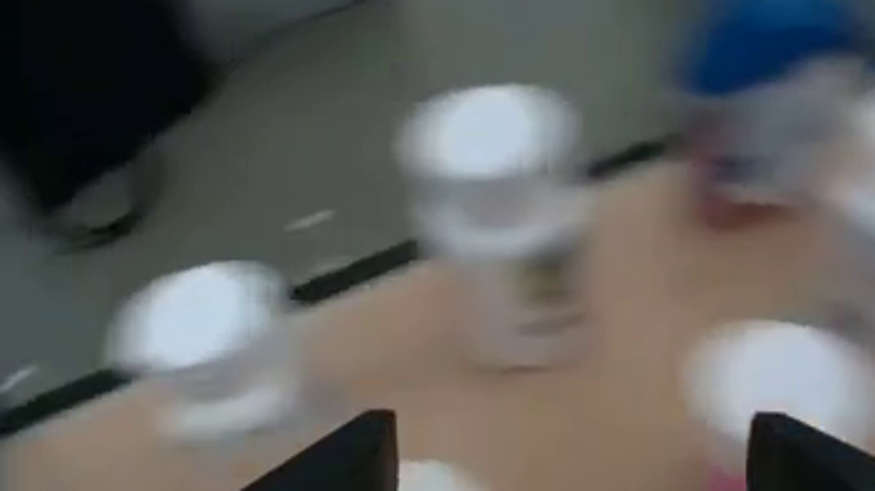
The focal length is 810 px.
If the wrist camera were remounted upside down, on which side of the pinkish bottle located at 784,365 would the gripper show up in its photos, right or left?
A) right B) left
A
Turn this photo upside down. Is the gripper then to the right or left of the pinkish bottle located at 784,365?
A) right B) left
A
